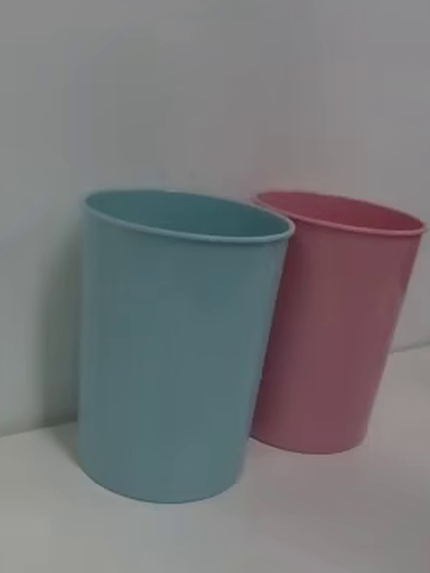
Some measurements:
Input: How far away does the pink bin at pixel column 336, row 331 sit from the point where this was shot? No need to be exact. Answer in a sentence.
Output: Its depth is about 56 centimeters.
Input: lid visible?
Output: Nope
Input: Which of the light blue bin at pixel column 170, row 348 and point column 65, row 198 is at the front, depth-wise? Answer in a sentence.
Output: I'd say the light blue bin at pixel column 170, row 348.
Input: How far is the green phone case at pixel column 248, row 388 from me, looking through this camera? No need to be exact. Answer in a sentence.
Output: I don't see the green phone case anywhere in the frame.
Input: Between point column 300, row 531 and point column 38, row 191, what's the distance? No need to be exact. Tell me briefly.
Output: 34 centimeters
